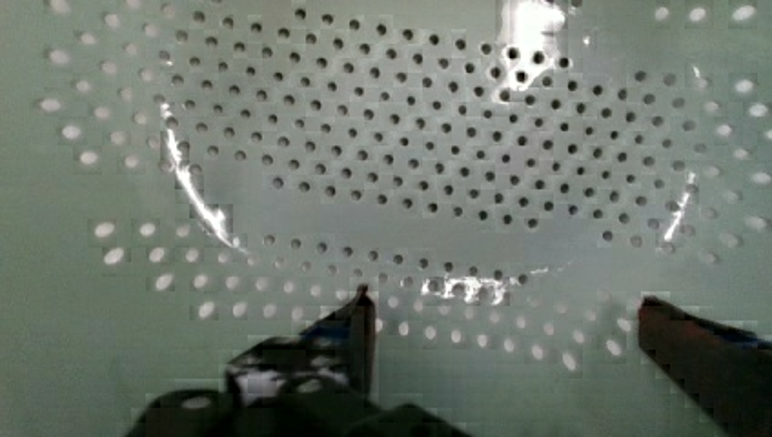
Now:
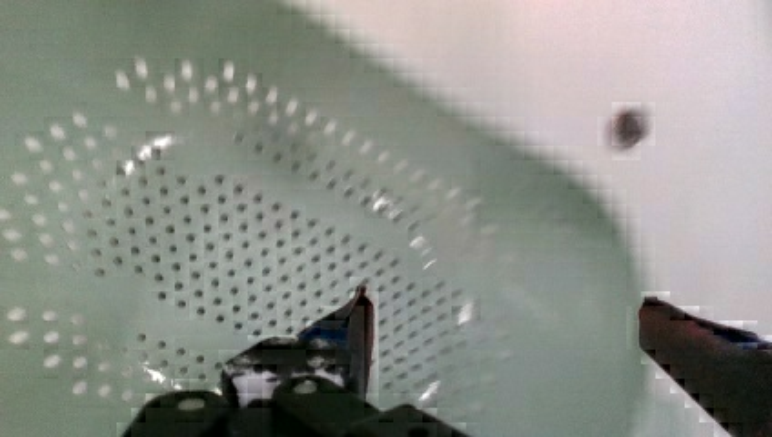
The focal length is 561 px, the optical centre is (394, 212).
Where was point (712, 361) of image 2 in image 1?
on the gripper
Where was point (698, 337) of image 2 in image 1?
on the gripper
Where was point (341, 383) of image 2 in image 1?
on the gripper
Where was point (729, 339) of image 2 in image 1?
on the gripper
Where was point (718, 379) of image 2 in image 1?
on the gripper
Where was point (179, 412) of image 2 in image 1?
on the gripper
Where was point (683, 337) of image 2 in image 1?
on the gripper
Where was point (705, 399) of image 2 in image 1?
on the gripper
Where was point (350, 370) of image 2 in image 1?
on the gripper
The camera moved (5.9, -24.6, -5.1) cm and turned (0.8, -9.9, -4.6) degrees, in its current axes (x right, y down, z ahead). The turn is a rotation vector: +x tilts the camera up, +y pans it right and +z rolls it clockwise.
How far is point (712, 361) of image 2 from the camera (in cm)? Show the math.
In image 1: it moves with the camera, so can't triangulate
Depth ≈ 13.5 cm
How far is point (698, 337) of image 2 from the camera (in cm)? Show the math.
In image 1: it moves with the camera, so can't triangulate
Depth ≈ 14.1 cm
